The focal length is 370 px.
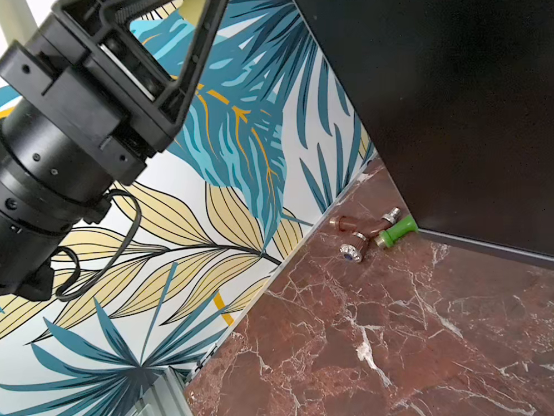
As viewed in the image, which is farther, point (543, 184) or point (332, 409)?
point (332, 409)

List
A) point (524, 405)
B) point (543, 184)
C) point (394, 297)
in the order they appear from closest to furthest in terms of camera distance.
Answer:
point (543, 184) < point (524, 405) < point (394, 297)

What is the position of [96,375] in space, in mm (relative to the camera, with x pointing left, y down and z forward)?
(312, 269, 613)

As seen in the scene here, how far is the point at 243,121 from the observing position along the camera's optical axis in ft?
2.07

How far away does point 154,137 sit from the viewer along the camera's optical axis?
17.7 cm

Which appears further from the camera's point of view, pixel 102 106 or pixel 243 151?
pixel 243 151

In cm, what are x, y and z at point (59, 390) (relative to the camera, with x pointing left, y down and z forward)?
(36.0, 28.0, 58.4)

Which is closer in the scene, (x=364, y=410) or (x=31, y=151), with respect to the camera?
(x=31, y=151)

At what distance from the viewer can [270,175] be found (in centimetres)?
69.0

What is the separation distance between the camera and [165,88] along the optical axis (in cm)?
17.7

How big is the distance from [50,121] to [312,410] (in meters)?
0.47

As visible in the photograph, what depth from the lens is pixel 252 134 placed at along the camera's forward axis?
2.116 feet

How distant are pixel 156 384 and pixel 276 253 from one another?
32.7 cm

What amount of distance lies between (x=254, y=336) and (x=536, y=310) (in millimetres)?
400

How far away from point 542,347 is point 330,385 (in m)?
0.25

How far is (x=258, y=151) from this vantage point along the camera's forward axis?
2.169ft

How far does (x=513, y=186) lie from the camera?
0.811 feet

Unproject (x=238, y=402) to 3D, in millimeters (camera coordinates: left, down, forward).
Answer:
(62, 284, 562)

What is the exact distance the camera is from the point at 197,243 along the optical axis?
2.123 ft

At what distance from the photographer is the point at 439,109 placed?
9.09 inches

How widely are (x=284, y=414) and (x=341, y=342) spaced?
12.6 centimetres

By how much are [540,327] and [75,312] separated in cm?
62.7

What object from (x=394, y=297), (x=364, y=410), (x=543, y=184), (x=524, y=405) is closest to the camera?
(x=543, y=184)
